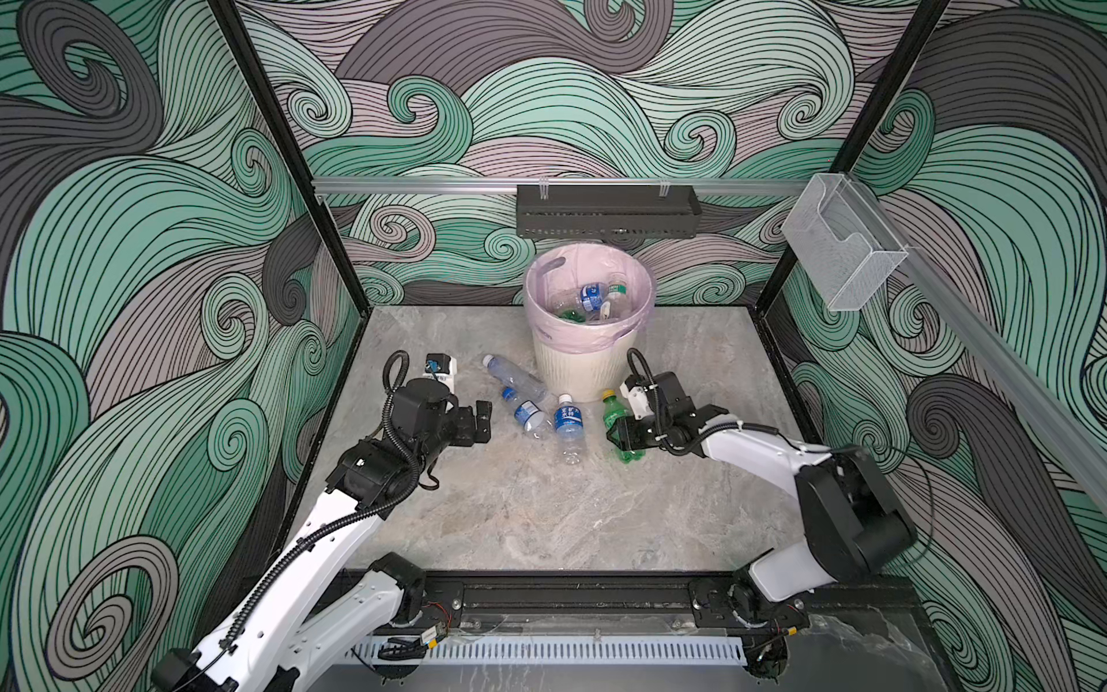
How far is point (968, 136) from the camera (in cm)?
67.4
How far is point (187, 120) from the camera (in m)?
0.66
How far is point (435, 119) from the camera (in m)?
0.88
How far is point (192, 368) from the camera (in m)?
0.68
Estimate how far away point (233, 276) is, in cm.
75.9
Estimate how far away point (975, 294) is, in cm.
65.9
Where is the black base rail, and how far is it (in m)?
(443, 599), 0.759 m
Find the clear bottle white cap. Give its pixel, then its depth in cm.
(511, 375), 102.5 cm
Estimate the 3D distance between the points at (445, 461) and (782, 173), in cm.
100.9
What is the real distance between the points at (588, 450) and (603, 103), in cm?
73.6
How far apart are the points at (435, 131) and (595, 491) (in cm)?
83.9
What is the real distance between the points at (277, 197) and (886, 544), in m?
1.15
